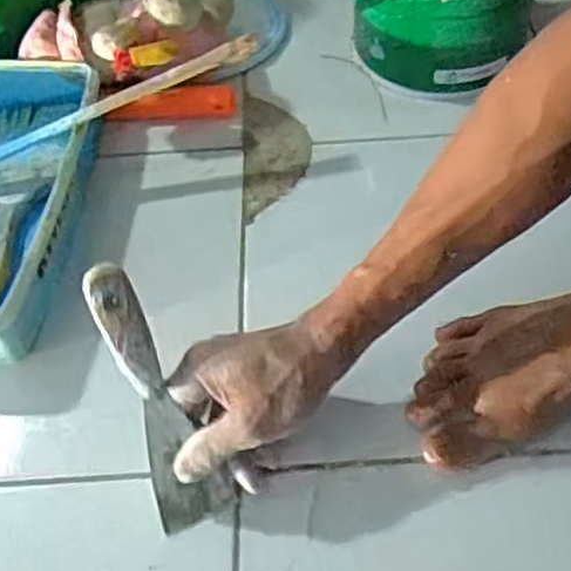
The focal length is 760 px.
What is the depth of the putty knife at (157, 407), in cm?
45.9
